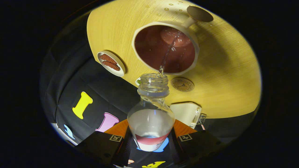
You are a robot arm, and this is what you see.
- In this picture, how far from the camera is pixel column 141, row 128? In m, please. Leave out the unit.
= 0.081
- What depth would a depth sensor at the camera report for the round brown coaster at column 182, row 84? In m, please. Leave out the unit.
= 0.281
- Guess how far pixel column 106, row 46 is from the lens. In m, please. Leave out the unit.
= 0.259
